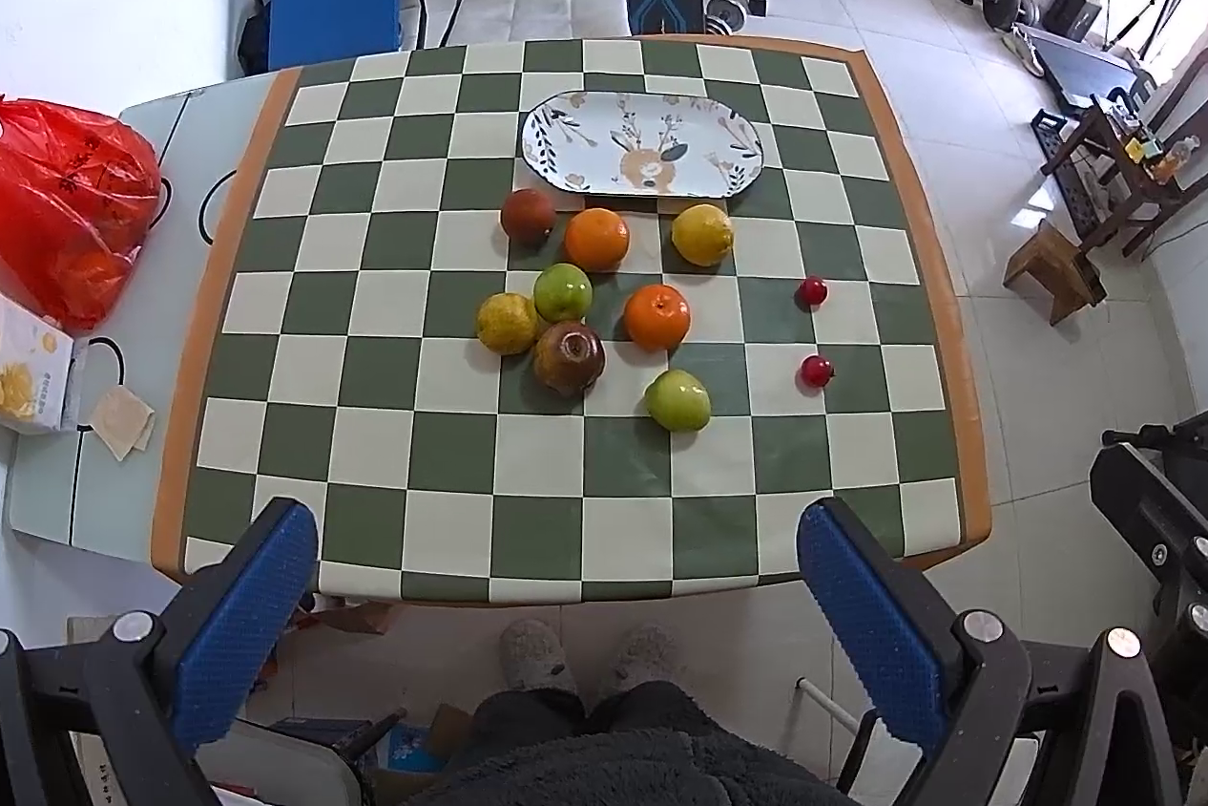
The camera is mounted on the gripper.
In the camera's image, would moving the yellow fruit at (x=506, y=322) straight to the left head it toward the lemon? No
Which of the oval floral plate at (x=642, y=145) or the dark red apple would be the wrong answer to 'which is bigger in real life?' The dark red apple
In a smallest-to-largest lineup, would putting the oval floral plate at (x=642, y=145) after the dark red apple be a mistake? No
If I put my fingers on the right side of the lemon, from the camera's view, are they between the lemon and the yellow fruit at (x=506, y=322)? No
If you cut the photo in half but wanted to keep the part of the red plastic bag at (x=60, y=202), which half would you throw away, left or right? Right
